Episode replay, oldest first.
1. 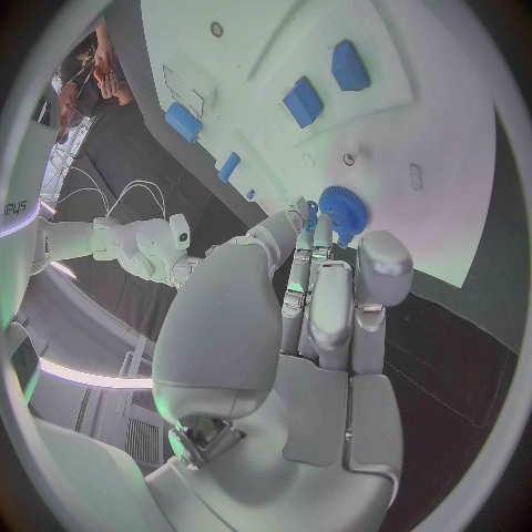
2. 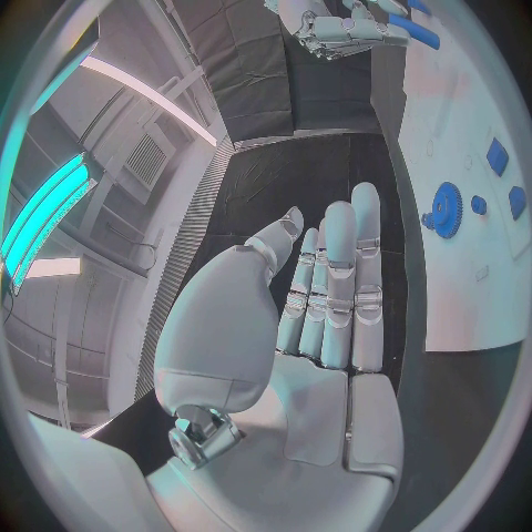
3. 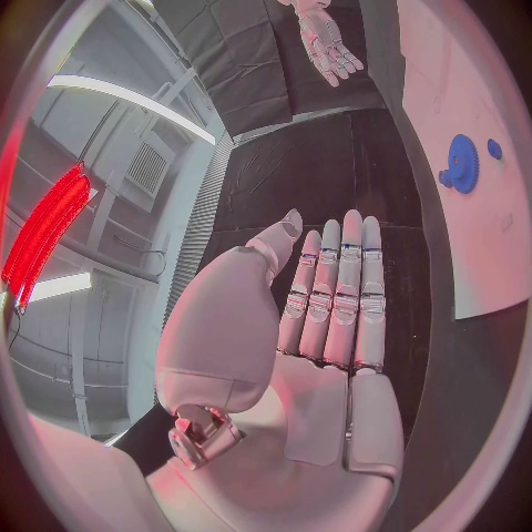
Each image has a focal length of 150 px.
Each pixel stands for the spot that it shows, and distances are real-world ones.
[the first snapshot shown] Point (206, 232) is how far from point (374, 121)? ~133.5 cm.
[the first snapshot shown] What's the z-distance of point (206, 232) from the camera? ~124.3 cm.
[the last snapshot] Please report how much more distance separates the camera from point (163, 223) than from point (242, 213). ~61.8 cm.
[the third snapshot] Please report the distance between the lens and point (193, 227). ~133.9 cm.
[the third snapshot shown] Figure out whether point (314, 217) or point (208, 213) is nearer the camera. Point (314, 217).
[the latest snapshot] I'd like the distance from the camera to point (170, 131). ~183.8 cm.
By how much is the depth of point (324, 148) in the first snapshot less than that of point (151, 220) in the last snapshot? 157.9 cm.
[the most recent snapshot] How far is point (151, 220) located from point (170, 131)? ~132.8 cm.
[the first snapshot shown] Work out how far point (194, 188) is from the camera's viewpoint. ~110.2 cm.
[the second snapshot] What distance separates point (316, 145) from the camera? ~97.1 cm.
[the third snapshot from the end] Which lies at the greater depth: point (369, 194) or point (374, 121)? Point (369, 194).
